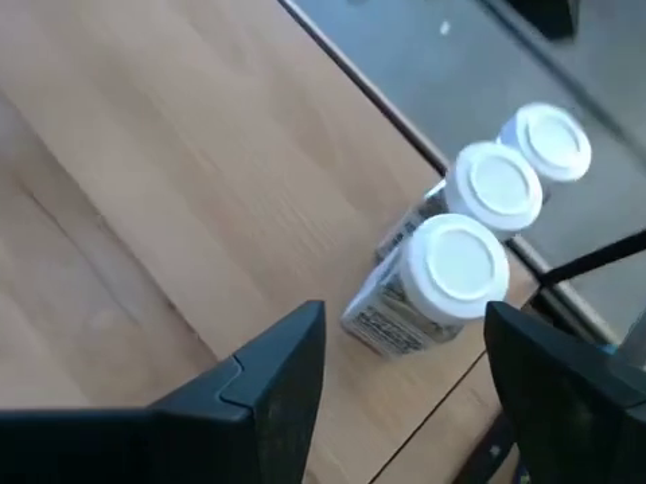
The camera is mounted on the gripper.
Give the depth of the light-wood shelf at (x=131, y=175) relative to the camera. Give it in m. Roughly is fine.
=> 0.27 meters
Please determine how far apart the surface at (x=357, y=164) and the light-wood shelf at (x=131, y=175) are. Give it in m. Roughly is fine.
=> 0.14 meters
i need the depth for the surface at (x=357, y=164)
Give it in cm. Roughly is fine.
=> 30 centimeters
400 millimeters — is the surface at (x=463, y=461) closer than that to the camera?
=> yes
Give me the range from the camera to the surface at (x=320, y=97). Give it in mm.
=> 320 millimeters
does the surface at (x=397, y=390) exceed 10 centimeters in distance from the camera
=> yes
